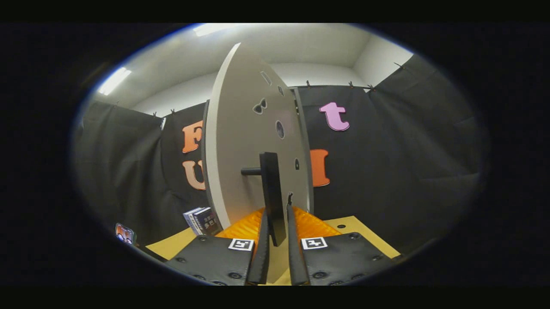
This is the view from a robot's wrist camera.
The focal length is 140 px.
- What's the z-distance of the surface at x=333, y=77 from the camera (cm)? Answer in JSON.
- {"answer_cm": 164.0}
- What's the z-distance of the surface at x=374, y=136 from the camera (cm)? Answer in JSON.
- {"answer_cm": 89.1}
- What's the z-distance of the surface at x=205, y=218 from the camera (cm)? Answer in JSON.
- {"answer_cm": 65.3}
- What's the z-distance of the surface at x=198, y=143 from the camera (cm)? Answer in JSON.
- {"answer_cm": 99.1}
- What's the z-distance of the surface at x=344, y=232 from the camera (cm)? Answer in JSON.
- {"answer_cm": 64.3}
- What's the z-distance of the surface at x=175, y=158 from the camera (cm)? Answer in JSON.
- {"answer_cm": 100.3}
